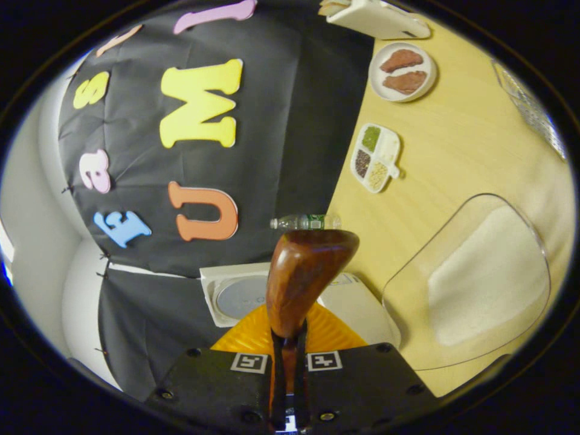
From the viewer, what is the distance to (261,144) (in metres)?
0.606

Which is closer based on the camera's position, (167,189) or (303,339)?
(303,339)

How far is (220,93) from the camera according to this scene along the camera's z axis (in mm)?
480

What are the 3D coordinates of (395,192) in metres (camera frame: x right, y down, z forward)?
(0.222, -0.061, 0.364)

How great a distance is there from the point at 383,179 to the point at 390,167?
4.1 centimetres

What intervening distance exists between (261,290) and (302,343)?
417 millimetres

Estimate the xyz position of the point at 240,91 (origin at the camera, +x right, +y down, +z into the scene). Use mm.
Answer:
(-152, -456, 480)

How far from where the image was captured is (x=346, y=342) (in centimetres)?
7.9

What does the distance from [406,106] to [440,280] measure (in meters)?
0.376

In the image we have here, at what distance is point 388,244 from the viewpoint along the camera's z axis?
38.6cm

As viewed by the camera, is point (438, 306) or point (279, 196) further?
point (279, 196)

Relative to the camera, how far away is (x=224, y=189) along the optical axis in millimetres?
673

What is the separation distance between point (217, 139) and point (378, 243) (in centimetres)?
60.3

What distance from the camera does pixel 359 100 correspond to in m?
0.500

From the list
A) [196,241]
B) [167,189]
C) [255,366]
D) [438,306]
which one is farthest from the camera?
[196,241]

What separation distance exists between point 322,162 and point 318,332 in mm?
637

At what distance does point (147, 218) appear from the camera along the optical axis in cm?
66.0

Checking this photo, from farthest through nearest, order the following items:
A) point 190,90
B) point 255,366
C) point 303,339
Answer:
point 190,90 → point 303,339 → point 255,366

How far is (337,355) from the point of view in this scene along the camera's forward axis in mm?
62

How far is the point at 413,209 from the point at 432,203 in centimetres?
5.1

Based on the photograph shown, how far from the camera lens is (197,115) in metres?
0.520

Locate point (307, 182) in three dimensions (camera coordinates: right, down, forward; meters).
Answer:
(0.062, -0.142, 0.689)

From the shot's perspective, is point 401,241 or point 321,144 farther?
point 321,144
